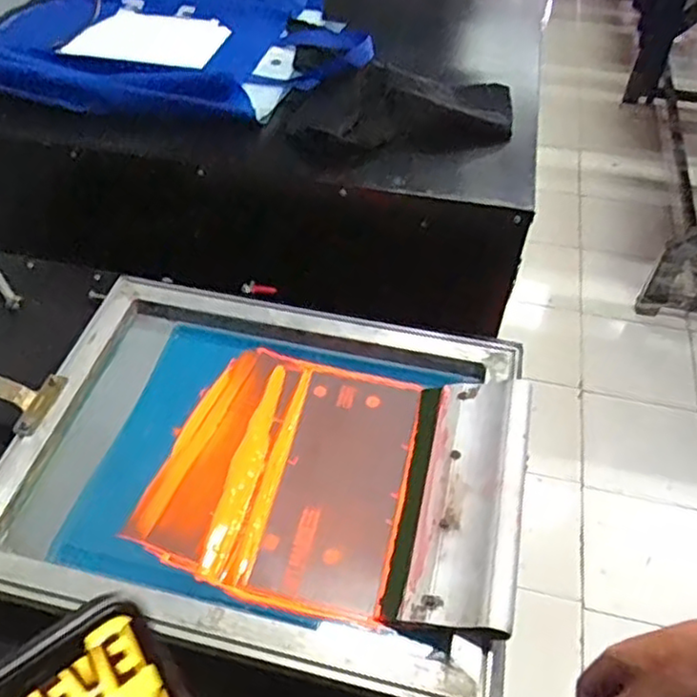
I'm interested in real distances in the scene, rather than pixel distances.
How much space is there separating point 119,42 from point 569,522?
1.45m

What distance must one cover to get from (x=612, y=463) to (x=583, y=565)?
316 millimetres

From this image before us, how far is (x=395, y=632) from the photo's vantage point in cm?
63.6

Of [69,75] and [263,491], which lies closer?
[263,491]

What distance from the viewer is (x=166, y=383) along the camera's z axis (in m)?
0.85

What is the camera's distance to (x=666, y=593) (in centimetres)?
164.9

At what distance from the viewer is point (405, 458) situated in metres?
0.78

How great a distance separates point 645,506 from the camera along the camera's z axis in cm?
178.8

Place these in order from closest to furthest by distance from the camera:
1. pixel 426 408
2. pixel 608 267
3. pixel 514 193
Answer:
pixel 426 408
pixel 514 193
pixel 608 267

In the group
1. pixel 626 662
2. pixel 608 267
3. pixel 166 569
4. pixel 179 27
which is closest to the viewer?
pixel 626 662

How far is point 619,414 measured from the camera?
1926 millimetres

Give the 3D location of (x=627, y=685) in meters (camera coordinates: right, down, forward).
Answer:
(0.219, 0.264, 0.552)

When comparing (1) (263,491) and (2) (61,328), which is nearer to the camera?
(1) (263,491)

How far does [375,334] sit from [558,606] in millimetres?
1037

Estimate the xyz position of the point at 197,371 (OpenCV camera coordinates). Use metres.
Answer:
(-0.189, 0.029, 0.865)

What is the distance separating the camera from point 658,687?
0.53 metres

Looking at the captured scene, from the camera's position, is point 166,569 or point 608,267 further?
point 608,267

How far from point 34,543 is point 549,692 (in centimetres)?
119.6

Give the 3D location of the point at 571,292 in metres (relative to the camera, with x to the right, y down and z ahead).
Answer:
(0.752, -0.190, 2.370)

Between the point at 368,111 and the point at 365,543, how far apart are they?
25.42 inches

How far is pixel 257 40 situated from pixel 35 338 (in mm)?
628

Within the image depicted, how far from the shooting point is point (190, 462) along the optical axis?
0.76m

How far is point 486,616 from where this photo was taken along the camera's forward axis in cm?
60.1
